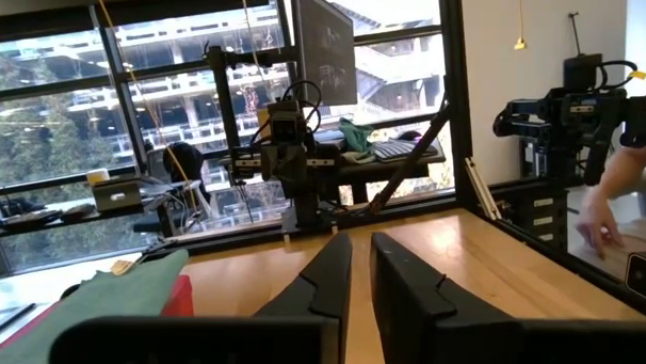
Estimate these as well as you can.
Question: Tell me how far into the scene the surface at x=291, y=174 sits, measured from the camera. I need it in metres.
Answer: 0.587 m.

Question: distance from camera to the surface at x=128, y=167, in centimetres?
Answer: 341.2 cm.

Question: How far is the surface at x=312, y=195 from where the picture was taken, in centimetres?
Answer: 77.0 cm.

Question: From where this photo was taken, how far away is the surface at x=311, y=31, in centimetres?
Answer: 114.6 cm.

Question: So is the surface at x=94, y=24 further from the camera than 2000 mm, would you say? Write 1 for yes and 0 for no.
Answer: 1

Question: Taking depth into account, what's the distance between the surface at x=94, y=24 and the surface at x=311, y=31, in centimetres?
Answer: 300.2 cm.

